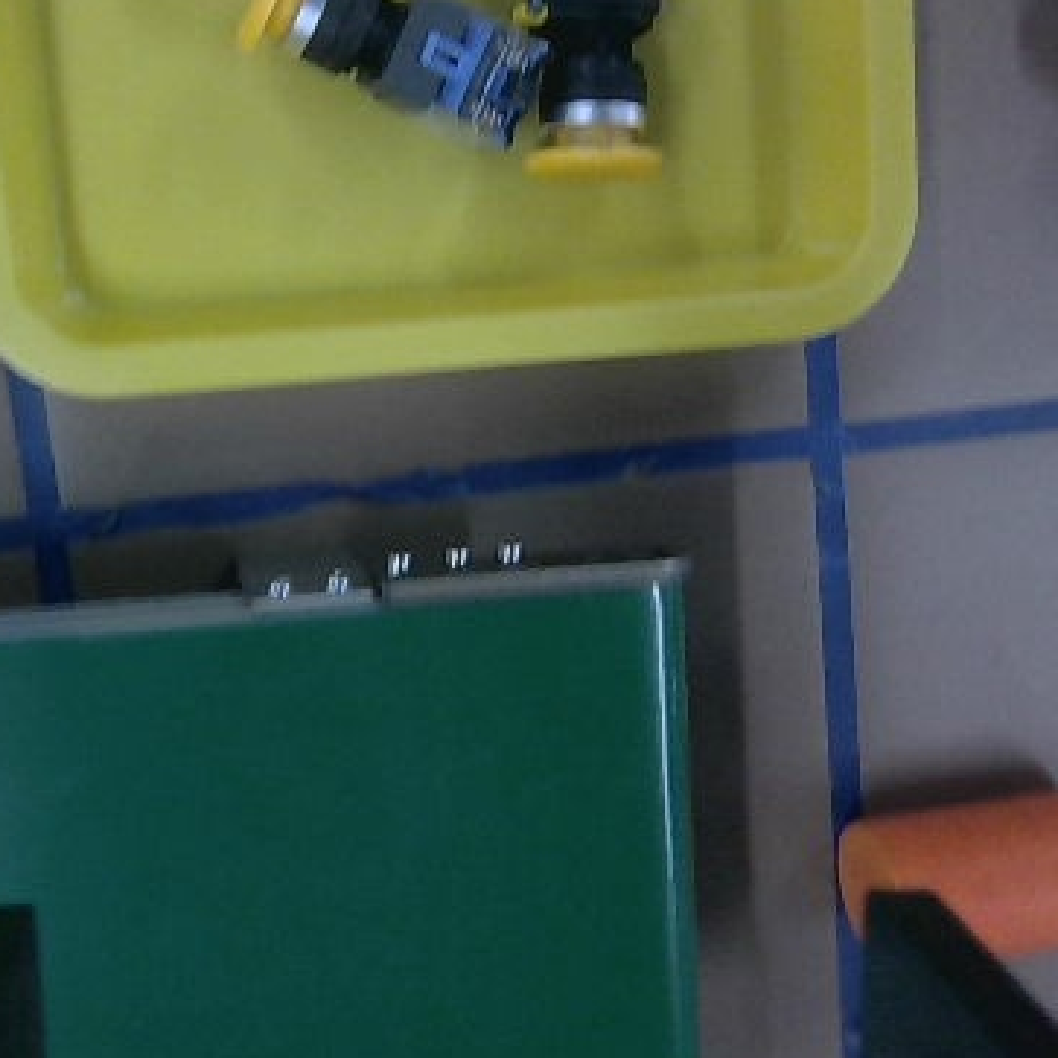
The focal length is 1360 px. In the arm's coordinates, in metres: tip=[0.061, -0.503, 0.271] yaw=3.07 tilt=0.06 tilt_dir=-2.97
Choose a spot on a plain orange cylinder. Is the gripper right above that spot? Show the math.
Plain orange cylinder: pixel (1050, 870)
Where the gripper would land: (344, 594)
Error right in the picture ≈ 0.217 m
Error up in the picture ≈ -0.101 m
Picture right, in the arm's axes = (cos(yaw), sin(yaw)) = (cos(3.07), sin(3.07)) = (-0.997, 0.072)
Picture up, in the arm's axes = (-sin(yaw), cos(yaw)) = (-0.072, -0.997)
Move = error right × picture right + error up × picture up = 0.217 × (-0.997, 0.072) + (-0.101) × (-0.072, -0.997) = (-0.209, 0.116) m
Goal = tip + move = (0.061, -0.503) + (-0.209, 0.116) = (-0.148, -0.387) m
Distance to move = √((-0.209)² + 0.116²) = 0.239 m
Lined up (within 0.02 m)? 0.239 ≥ 0.02, so no
